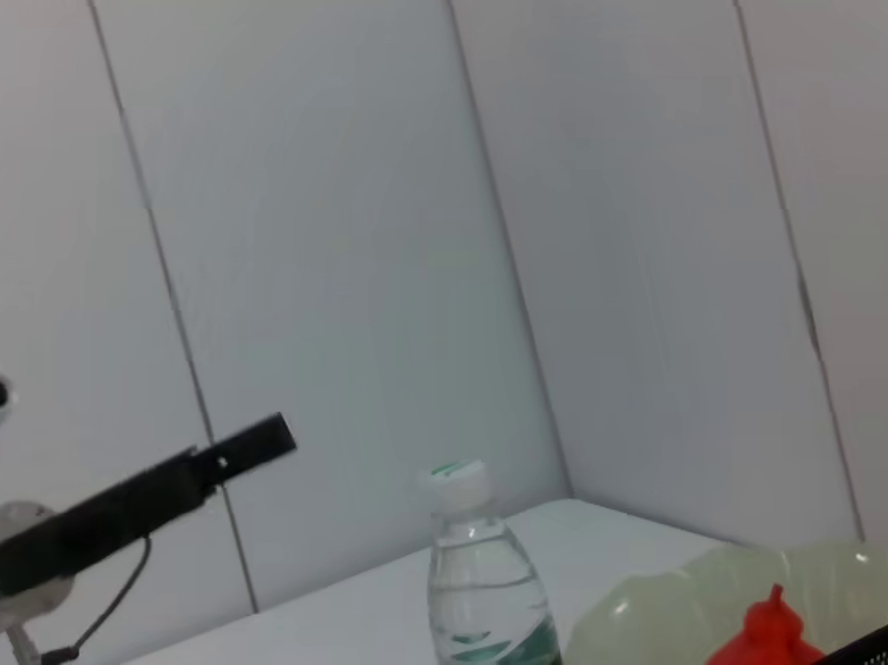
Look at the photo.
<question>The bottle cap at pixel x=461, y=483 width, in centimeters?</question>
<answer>2.7 centimeters</answer>
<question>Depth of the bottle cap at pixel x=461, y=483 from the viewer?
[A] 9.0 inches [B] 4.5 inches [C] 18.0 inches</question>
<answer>C</answer>
